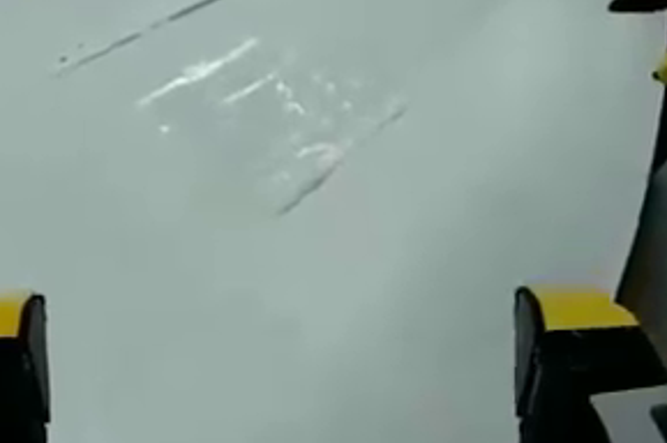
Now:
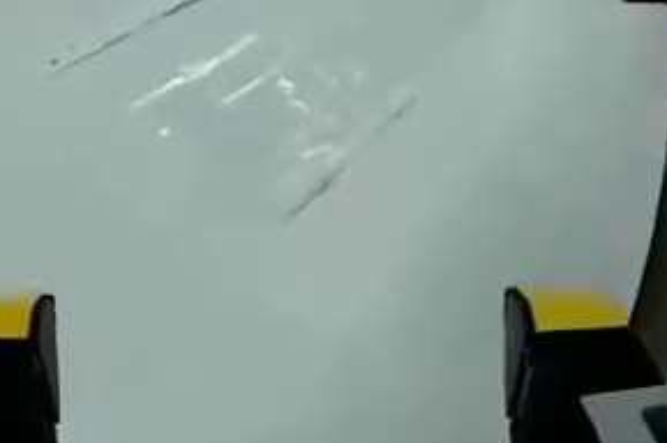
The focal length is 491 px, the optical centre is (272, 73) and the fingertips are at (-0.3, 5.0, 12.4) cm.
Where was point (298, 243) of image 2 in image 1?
[290, 237]
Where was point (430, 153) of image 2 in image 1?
[421, 157]
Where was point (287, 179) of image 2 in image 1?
[279, 176]
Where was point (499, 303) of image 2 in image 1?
[509, 302]
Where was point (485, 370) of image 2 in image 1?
[484, 374]
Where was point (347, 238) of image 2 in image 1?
[337, 234]
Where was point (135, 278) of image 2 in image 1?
[131, 266]
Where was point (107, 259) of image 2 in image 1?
[105, 249]
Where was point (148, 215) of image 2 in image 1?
[147, 208]
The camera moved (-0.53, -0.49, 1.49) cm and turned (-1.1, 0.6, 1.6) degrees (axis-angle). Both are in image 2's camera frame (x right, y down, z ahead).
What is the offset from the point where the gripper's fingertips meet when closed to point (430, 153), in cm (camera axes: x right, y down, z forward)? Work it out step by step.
Match in image 1: (421, 157)
Lens distortion: small
With the camera's turn undone = (421, 157) rotated by (1.1, -0.6, -1.6) degrees = (417, 143)
Parallax in x = 417 − 430 = -13 px
Pixels from centre = 417 − 272 = 145 px
Depth = (focal length × move right − pixels from centre × move ahead) / parallax = (491 × (-0.53) − 145 × 1.49) / (-13) = (-260.23 − 216.05) / (-13) = -476.28 / (-13) = 36.6 cm
Right of the camera ≈ 12.3 cm
Down from the camera ≈ 6.2 cm
From the fingertips = (right, down, depth) − fingertips = (12.3, 6.2, 36.6) − (-0.3, 5.0, 12.4) = (12.6, 1.2, 24.2) cm
Between the fingers? no
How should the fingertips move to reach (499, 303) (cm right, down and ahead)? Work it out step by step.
Match in image 1: (509, 302)
Lens distortion: too large to triangulate
Estimated depth ≈ 24.4 cm
Right of the camera ≈ 13.4 cm
Down from the camera ≈ 13.6 cm
From the fingertips = (right, down, depth) − fingertips = (13.4, 13.6, 24.4) − (-0.3, 5.0, 12.4) = (13.7, 8.6, 12.0) cm
Between the fingers? no
